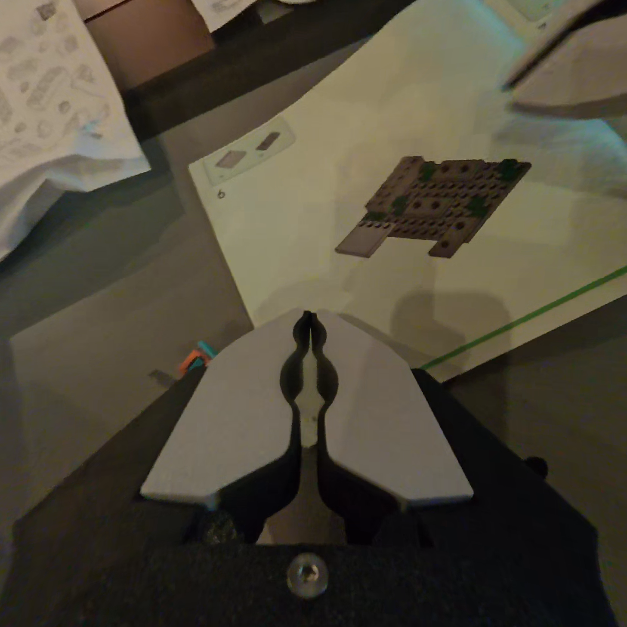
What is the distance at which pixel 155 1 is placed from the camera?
0.893ft

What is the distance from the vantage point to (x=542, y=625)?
0.137 feet

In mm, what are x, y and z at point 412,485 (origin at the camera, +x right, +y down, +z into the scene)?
(19, 33, 63)

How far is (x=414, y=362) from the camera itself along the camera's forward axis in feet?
0.506

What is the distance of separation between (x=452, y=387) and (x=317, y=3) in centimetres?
25.5

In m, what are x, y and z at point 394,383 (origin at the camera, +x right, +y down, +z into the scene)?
(0.021, 0.019, 0.089)

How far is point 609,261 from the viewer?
0.469 ft

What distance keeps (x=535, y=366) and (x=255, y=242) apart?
0.479 feet

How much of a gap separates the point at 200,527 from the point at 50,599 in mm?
21

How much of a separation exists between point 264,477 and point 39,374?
7.35 inches

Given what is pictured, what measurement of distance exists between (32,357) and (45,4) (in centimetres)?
22.6

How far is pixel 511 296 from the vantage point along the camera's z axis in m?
0.153

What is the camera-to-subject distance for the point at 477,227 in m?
0.164

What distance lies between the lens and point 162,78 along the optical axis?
0.245 meters

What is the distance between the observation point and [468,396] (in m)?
0.146

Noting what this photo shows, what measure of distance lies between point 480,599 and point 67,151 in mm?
227

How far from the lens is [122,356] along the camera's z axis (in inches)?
7.20

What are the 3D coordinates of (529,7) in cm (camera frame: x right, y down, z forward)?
(11.6, -16.2, 19.8)
